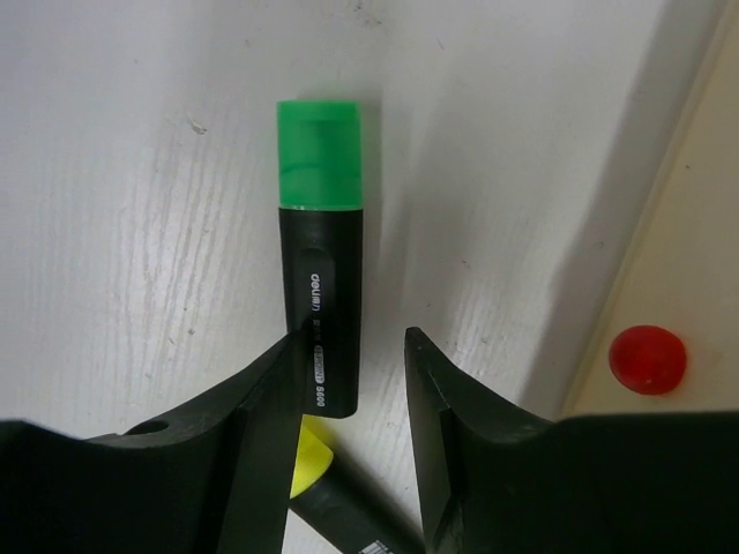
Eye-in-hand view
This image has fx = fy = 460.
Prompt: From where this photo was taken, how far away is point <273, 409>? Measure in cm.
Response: Somewhere near 9.8 cm.

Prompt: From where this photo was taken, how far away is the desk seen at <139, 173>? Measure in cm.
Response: Somewhere near 15.1 cm.

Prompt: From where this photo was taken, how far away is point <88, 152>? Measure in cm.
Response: Somewhere near 15.0 cm.

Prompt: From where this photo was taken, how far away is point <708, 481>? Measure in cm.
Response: Somewhere near 3.1 cm.

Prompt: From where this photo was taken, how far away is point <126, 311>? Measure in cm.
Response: Somewhere near 16.4 cm.

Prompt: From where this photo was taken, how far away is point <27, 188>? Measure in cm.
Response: Somewhere near 15.3 cm.

